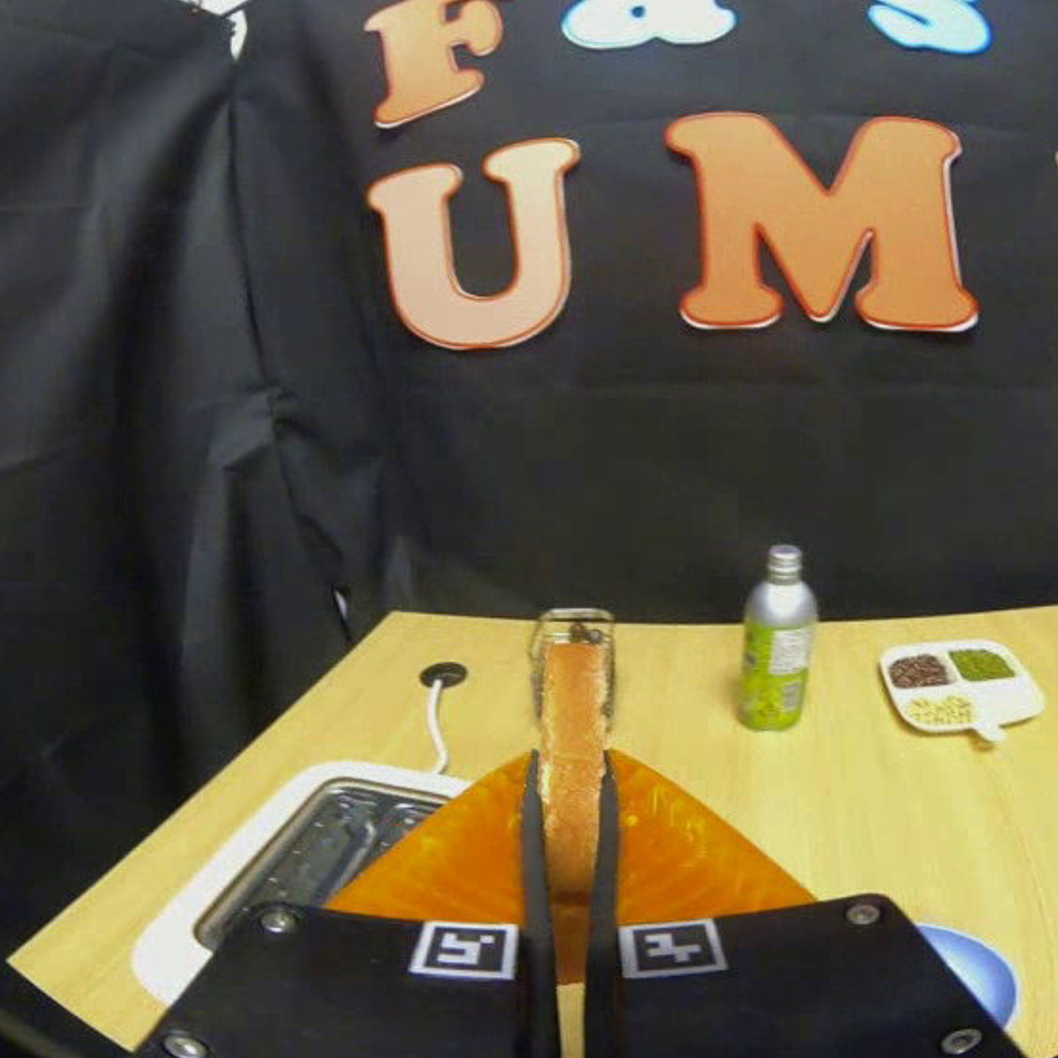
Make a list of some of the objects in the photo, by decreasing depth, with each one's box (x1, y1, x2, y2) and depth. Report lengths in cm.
1. orange letter: [367, 140, 580, 350], 77.6 cm
2. orange letter: [666, 113, 978, 331], 58.5 cm
3. green bottle: [738, 545, 819, 731], 48.4 cm
4. white divided plate: [878, 639, 1045, 742], 46.9 cm

